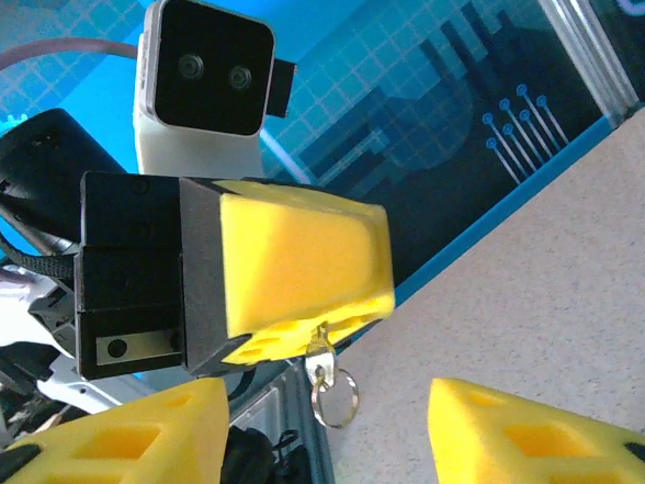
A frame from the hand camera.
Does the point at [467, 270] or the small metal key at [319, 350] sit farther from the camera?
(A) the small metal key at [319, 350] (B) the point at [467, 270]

B

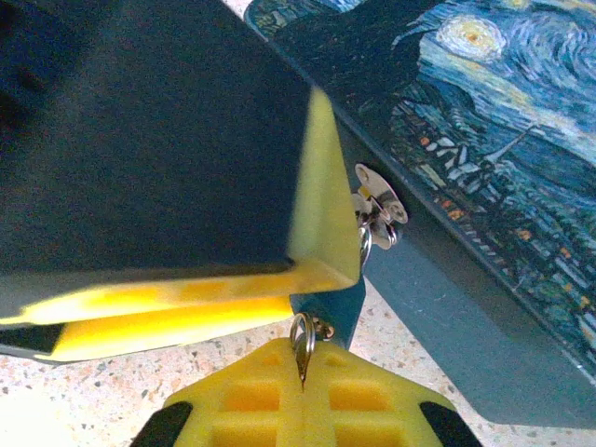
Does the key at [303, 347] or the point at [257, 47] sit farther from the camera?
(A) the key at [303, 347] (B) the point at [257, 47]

A

